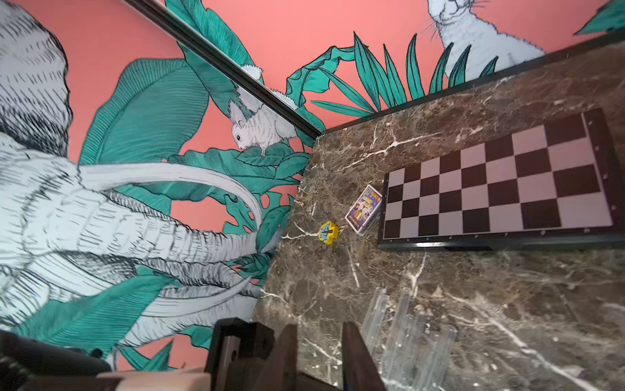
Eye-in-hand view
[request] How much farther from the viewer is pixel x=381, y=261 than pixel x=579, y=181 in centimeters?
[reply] 18.5 cm more distance.
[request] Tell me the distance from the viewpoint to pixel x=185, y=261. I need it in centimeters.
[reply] Somewhere near 64.7 cm.
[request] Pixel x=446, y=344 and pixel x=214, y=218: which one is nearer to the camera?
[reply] Pixel x=446, y=344 is the nearer one.
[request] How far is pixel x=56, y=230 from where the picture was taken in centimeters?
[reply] It's about 50.9 cm away.
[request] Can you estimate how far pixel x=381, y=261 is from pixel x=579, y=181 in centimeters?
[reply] Just about 27.5 cm.
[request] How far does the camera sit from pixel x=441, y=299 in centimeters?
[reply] Looks like 32.8 cm.
